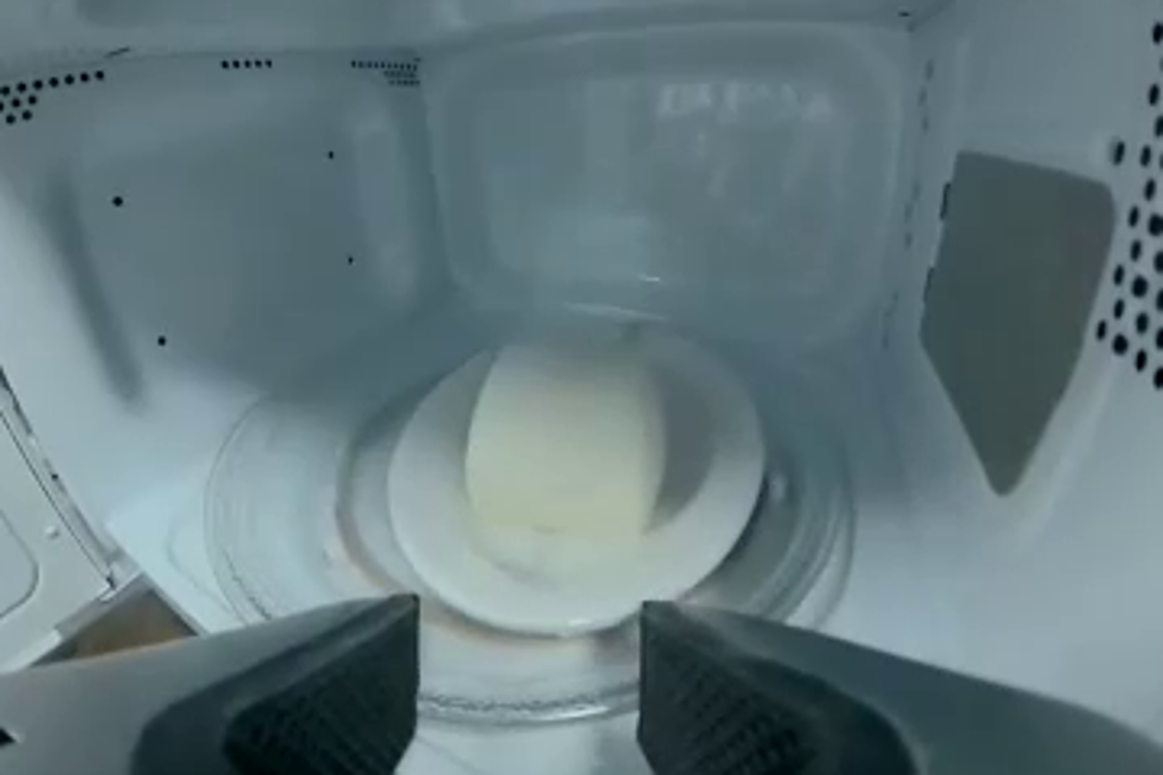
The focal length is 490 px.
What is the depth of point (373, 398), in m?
0.234
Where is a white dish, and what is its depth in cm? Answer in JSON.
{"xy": [560, 460], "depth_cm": 13.8}
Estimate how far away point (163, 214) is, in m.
0.171
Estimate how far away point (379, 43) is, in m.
0.233
